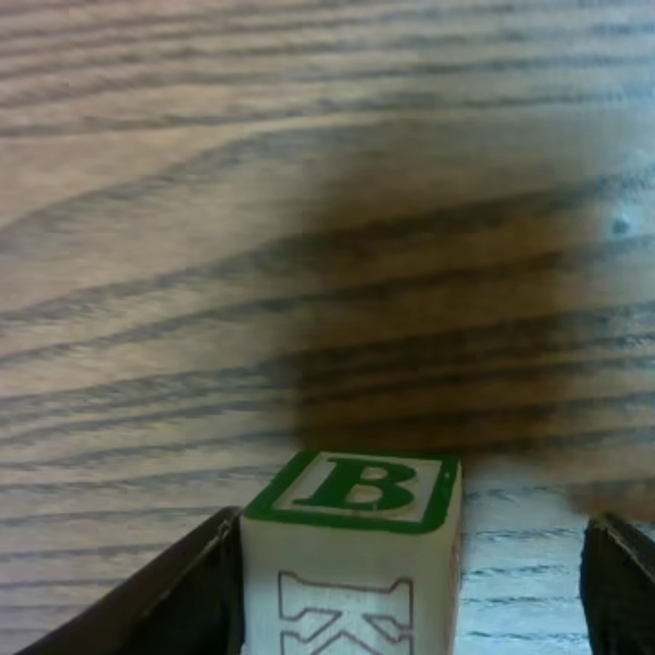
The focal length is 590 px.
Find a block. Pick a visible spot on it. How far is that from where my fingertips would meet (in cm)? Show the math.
Where the fingertips would meet: at (412, 542), depth ≈ 9.5 cm
Block: at (352, 519), depth ≈ 8.2 cm
Ahead = object depth - fingertip depth = 8.2 - 9.5 = -1.3 cm
Right of the fingertips ≈ -0.8 cm
Down from the fingertips ≈ -0.8 cm
Distance = √(ahead² + right² + down²) = √((-1.3)² + (-0.8)² + (-0.8)²) = 1.7 cm
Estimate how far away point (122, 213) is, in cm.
11.4
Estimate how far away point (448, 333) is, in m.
0.107
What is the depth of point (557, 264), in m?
0.101
